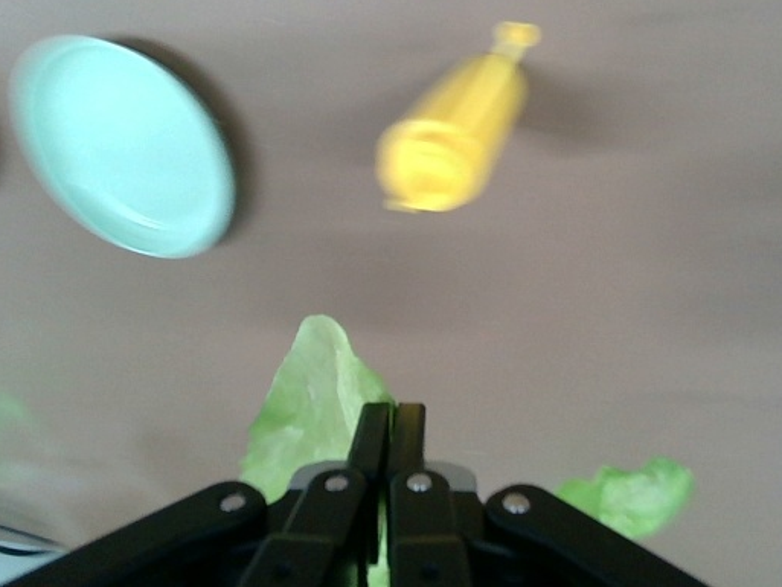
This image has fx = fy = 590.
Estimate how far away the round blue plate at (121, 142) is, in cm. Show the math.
Physical span ≈ 22.9 cm
Opposite edges: (28, 50), (217, 239)
Apparent span = sqrt((217 - 28)^2 + (239 - 50)^2) = 267 px
Depth = focal length * physical span / apparent span = 590 * 22.9 / 267 = 50.6 cm
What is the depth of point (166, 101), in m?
0.482
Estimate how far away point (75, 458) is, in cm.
84.6
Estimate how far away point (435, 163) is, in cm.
27.9
